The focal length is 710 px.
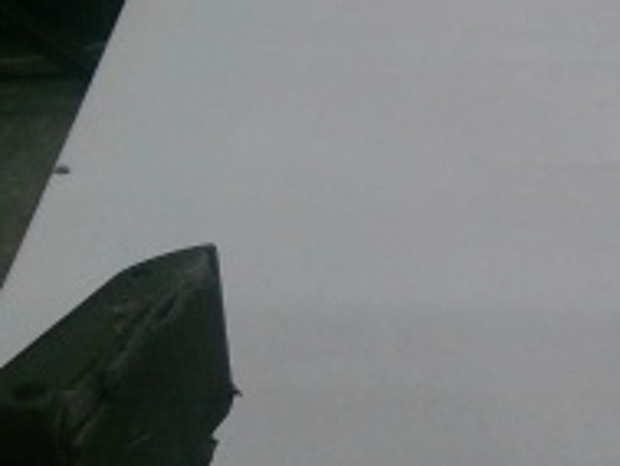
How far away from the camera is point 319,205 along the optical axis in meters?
0.202

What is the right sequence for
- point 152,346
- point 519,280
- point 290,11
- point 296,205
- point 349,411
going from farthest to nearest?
point 290,11 → point 296,205 → point 519,280 → point 349,411 → point 152,346

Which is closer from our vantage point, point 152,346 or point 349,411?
point 152,346

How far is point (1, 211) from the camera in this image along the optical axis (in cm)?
123.6

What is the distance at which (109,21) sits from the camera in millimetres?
1412

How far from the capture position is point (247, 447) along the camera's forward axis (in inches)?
5.95

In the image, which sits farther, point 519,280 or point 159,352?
point 519,280

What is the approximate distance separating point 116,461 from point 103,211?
0.465 ft

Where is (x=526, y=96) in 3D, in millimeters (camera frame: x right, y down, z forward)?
(73, -46, 234)

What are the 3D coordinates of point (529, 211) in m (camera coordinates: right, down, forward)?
(0.062, -0.006, 0.195)

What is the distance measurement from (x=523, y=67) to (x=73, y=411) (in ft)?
0.712

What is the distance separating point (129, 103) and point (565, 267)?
5.74 inches

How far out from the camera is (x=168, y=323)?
82mm

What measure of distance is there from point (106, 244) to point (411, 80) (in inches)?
4.40

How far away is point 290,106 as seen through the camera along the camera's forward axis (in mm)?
236

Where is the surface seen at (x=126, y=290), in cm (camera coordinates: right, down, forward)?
(-2.0, 0.7, 8.7)

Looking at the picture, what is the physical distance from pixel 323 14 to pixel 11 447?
0.236 metres

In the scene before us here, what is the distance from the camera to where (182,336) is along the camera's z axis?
86 mm

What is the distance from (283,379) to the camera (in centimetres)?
16.3

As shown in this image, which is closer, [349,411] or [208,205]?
[349,411]

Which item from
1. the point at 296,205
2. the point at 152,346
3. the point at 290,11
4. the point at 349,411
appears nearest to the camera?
the point at 152,346

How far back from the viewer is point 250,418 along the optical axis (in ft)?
0.512

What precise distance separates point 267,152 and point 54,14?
1.327m
